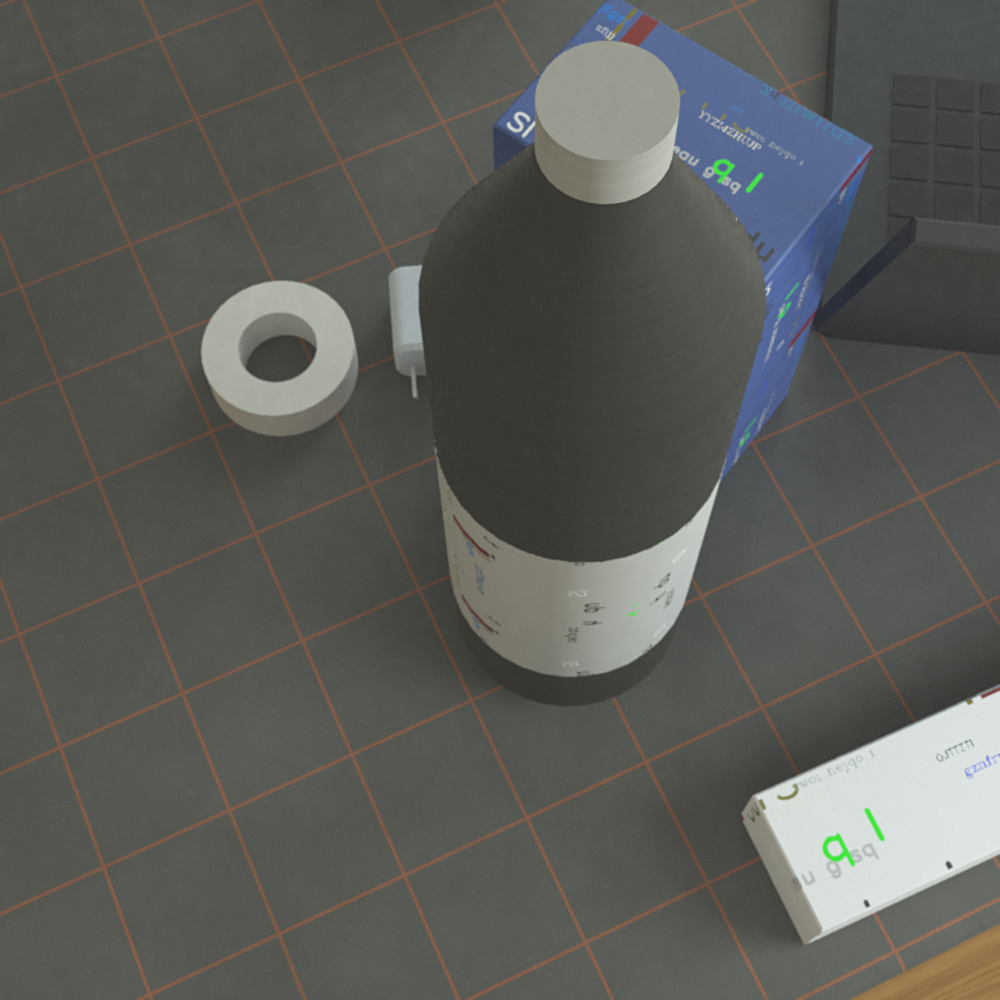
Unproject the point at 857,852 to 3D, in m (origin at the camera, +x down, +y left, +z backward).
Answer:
(0.120, -0.122, -0.538)

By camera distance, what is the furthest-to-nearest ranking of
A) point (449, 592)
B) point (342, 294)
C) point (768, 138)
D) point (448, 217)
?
point (342, 294) → point (449, 592) → point (768, 138) → point (448, 217)

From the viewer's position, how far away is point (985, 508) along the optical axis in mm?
625

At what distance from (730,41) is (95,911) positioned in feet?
1.506

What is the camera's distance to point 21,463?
638 millimetres

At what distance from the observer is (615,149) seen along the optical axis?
32.1 centimetres

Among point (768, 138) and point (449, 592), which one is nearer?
point (768, 138)

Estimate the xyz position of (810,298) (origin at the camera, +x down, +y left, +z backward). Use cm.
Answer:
(-7.1, -10.9, -55.5)

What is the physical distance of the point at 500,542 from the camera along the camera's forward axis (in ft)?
1.501

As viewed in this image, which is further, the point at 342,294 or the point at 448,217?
the point at 342,294

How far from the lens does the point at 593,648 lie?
530 millimetres

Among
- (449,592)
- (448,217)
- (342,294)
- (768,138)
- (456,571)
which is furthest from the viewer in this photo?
(342,294)

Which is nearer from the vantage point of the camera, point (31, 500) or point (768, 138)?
point (768, 138)

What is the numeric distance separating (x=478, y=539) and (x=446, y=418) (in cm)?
6.5

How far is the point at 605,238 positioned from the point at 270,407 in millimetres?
303

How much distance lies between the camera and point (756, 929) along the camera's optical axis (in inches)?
22.18

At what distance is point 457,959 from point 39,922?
151 mm

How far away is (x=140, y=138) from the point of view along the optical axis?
27.49 inches

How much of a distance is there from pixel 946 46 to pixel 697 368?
1.291 feet

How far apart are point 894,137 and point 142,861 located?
1.405ft

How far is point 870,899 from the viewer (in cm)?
53.2

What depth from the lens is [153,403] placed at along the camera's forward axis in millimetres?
648

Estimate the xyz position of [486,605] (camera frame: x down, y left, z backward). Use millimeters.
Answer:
(35, 4, -523)
